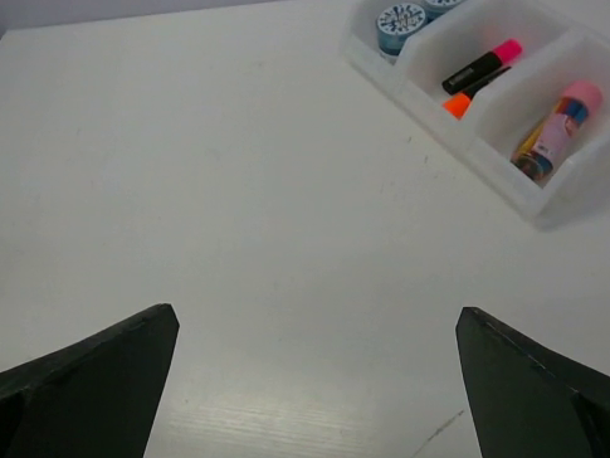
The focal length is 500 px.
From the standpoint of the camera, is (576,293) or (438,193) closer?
(576,293)

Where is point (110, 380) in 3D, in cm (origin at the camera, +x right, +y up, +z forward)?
(-4.3, -3.3, 10.9)

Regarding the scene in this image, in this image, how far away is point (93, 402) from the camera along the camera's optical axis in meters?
0.102

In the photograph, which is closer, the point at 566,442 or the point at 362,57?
the point at 566,442

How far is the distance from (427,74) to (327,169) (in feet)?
0.552

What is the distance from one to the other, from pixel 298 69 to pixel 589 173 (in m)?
0.413

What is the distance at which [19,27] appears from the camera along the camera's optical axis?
3.252 feet

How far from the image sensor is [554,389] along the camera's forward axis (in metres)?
0.081

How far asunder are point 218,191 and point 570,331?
0.431m

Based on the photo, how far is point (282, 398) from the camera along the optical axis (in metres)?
0.481

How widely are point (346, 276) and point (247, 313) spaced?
11.6 cm

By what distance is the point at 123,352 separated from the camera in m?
0.116

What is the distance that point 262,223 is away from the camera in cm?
59.4

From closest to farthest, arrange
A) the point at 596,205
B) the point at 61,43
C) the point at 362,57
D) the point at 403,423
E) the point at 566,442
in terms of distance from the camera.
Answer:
the point at 566,442 < the point at 403,423 < the point at 596,205 < the point at 362,57 < the point at 61,43

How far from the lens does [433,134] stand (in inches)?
23.33

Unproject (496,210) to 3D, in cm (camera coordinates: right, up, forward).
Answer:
(20.5, 2.0, 51.9)

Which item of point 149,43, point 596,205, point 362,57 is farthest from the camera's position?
point 149,43

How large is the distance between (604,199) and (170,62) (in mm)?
651

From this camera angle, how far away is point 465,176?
0.551 metres

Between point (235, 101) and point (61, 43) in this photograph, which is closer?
point (235, 101)

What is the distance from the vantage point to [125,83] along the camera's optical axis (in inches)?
31.82

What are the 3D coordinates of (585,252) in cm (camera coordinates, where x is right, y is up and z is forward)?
(27.8, -2.3, 47.1)

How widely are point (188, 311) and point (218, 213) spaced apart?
0.424 ft
